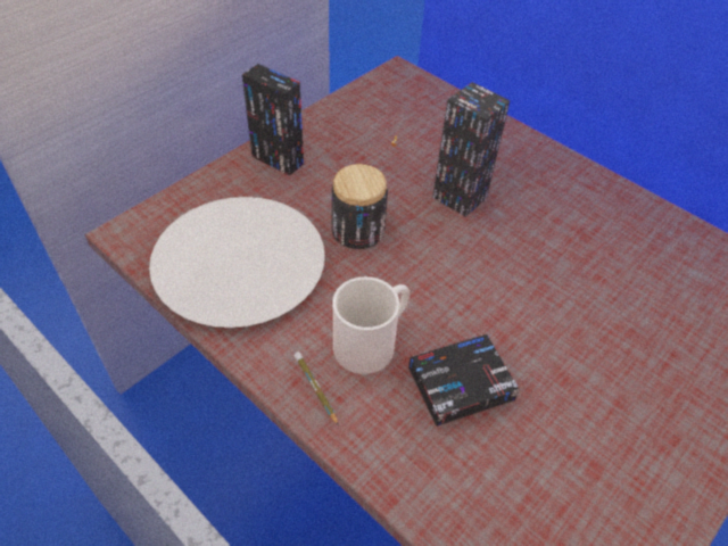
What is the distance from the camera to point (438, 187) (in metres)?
1.09

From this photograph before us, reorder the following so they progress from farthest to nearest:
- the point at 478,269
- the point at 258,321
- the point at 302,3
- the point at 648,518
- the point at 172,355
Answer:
the point at 172,355 → the point at 302,3 → the point at 478,269 → the point at 258,321 → the point at 648,518

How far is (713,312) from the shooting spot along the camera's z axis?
38.65 inches

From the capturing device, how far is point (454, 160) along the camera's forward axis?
103.3 cm

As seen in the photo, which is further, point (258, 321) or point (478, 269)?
point (478, 269)

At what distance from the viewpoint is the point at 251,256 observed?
1017 mm

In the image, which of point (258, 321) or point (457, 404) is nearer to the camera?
point (457, 404)

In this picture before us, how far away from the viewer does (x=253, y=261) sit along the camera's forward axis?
3.317ft

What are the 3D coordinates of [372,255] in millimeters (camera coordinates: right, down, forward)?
(13, -28, 1032)

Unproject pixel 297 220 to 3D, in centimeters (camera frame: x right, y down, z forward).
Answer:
(-10.7, -8.5, 105.5)

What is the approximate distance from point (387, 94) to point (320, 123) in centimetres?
16.2

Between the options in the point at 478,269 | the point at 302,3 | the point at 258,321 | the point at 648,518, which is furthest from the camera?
the point at 302,3

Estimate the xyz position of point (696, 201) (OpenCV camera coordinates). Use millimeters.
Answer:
(609, -130, 1203)

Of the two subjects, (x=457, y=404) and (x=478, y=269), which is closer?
(x=457, y=404)

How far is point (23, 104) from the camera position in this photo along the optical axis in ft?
3.54

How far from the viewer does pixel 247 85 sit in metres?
1.05

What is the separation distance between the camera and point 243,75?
1043mm

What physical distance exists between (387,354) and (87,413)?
1.505 ft

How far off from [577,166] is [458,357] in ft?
1.65

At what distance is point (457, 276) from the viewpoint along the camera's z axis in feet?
3.31

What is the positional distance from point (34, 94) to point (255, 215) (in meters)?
0.42

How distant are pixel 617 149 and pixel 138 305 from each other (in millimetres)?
1114

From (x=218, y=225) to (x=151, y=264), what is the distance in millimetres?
127
